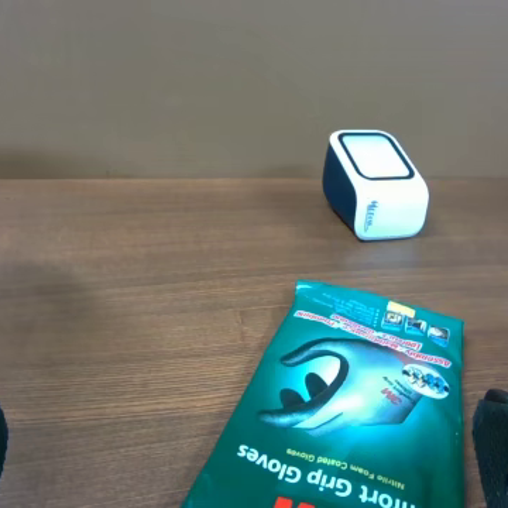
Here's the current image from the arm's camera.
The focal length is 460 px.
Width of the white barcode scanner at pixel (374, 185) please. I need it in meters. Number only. 0.114
